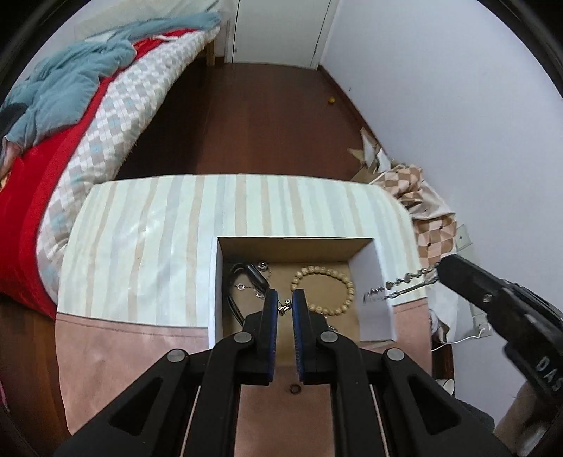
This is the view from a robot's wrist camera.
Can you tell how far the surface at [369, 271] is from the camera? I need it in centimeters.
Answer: 23.9 centimeters.
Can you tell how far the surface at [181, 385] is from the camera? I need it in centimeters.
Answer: 5.3 centimeters.
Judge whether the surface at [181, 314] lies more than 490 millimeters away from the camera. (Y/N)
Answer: N.
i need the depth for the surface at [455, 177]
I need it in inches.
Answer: 24.6 inches.
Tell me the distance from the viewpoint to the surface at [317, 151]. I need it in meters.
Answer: 1.067 meters.
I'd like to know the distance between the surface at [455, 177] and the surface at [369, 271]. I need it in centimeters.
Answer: 75.1 centimeters.
